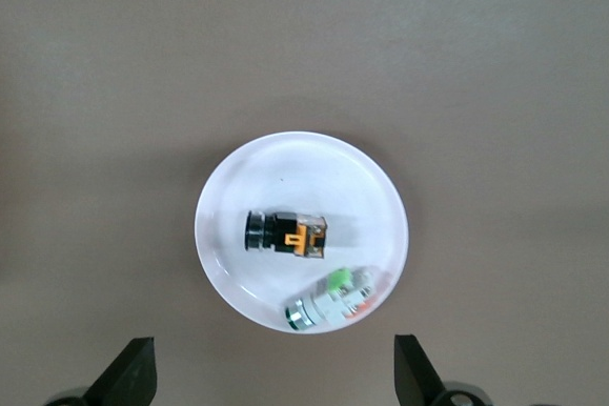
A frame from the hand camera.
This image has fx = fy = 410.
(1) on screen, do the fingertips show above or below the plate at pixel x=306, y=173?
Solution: below
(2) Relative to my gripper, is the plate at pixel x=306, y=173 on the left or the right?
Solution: right
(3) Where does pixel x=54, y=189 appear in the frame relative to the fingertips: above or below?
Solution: above
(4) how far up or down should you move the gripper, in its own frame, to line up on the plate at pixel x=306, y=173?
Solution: up 5.6 centimetres
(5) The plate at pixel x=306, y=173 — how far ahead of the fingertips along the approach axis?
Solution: 19.8 centimetres
